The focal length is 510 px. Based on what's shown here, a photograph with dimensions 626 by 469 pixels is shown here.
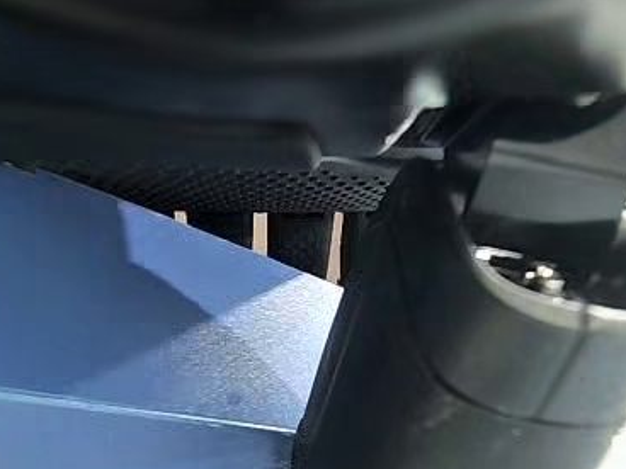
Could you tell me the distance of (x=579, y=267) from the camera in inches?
2.49

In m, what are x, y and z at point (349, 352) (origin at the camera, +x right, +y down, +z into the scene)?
(0.005, 0.016, 0.070)

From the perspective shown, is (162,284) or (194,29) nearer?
(194,29)

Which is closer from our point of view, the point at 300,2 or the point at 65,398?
the point at 300,2

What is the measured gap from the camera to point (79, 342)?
8.5cm

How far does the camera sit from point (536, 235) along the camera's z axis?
0.201ft

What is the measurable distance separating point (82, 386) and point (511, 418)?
65 millimetres

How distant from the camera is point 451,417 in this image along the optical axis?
0.06 meters

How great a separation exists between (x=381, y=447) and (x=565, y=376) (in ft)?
0.08

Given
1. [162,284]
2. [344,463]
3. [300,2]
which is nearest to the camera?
[300,2]

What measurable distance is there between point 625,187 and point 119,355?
0.08m

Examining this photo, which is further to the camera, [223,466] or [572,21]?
[223,466]

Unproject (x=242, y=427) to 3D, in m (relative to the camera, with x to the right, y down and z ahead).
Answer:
(-0.013, 0.035, 0.088)

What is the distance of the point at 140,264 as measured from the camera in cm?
10.6

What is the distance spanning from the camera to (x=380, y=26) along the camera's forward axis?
0.163 ft

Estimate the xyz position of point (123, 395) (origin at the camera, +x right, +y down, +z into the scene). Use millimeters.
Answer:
(-32, 27, 82)

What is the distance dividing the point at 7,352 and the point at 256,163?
51 millimetres

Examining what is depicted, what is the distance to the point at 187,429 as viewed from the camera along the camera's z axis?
8.5 cm

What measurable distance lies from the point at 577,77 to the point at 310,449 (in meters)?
0.06

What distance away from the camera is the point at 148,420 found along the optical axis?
0.08 meters

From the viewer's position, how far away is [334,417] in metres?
0.07

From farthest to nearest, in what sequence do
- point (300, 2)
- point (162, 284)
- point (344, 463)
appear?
point (162, 284), point (344, 463), point (300, 2)

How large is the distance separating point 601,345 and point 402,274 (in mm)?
22
